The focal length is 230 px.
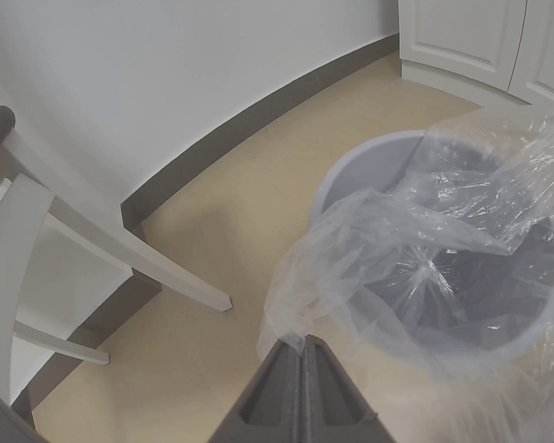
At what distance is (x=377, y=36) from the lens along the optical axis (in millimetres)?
771

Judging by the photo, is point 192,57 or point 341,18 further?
point 341,18

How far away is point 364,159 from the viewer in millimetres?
226

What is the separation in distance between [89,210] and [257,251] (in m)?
0.335

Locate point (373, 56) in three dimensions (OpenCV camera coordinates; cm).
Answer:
(42.6, -75.8, 83.0)

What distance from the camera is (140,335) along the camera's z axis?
452 mm

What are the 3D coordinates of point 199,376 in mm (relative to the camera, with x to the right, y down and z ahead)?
(-150, 289, 366)

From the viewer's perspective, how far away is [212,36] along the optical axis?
0.491 meters

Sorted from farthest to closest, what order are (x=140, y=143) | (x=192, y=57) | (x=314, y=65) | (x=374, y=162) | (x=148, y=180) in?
(x=314, y=65)
(x=148, y=180)
(x=140, y=143)
(x=192, y=57)
(x=374, y=162)

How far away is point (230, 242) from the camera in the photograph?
1.708 ft

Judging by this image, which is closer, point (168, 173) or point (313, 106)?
point (168, 173)

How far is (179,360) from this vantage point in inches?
15.55

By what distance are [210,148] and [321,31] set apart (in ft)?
1.869

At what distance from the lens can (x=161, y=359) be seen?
405 millimetres

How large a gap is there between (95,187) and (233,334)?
0.522 meters

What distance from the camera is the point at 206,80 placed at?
1.842ft

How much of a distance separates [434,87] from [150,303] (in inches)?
43.98

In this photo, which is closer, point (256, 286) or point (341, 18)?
point (256, 286)

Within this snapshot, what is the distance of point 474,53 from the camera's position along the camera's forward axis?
41.7 cm

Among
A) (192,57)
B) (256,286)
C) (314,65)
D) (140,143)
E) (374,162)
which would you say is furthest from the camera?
(314,65)

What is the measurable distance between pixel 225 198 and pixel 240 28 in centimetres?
48.8

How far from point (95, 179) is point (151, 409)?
574 mm

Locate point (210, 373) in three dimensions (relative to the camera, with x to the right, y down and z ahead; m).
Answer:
(-0.127, 0.280, 0.364)
